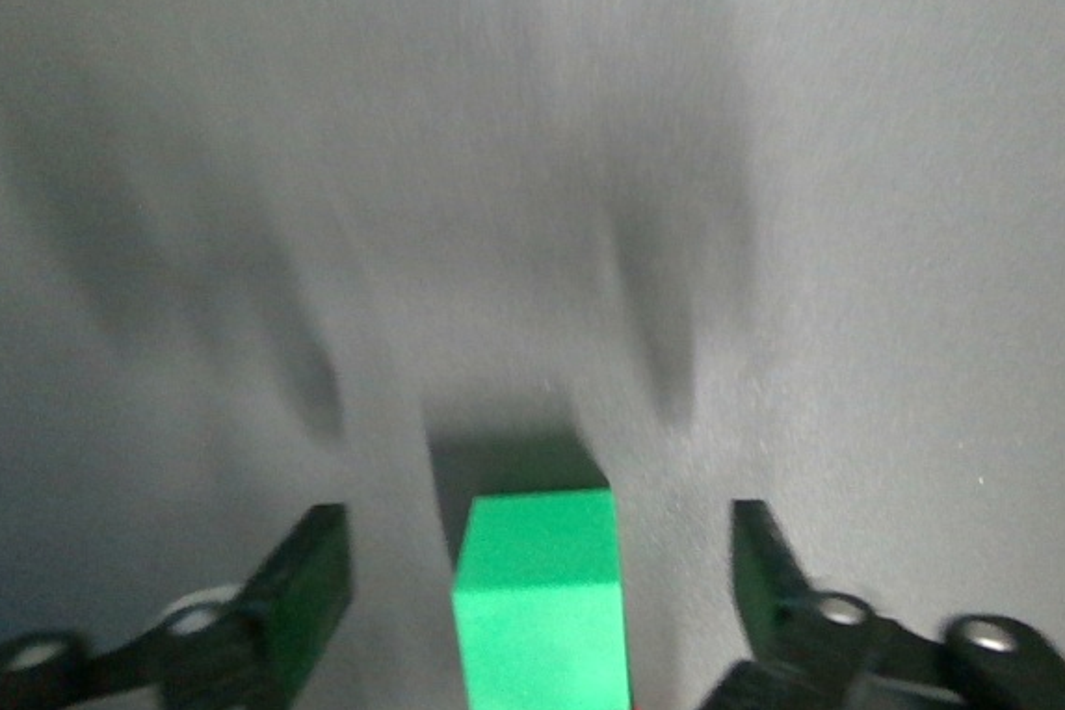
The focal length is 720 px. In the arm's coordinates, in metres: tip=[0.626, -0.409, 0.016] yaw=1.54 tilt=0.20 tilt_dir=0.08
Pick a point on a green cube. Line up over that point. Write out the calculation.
Green cube: at (538, 601)
Spot straight below the gripper: (542, 555)
Error right in the image ≈ 0.000 m
Error up in the image ≈ 0.004 m
Image right, in the arm's axes = (cos(yaw), sin(yaw)) = (cos(1.54), sin(1.54)) = (0.031, 1.000)
Image up, in the arm's axes = (-sin(yaw), cos(yaw)) = (-1.000, 0.031)
Move = error right · image right + error up · image up = 0.000 · (0.031, 1.000) + 0.004 · (-1.000, 0.031) = (-0.004, 0.000) m
New position = tip + move = (0.626, -0.409) + (-0.004, 0.000) = (0.622, -0.409) m
Length of the move = √((-0.004)² + 0.000²) = 0.004 m
Lined up before the move (within 0.02 m)? 0.004 < 0.02, so yes
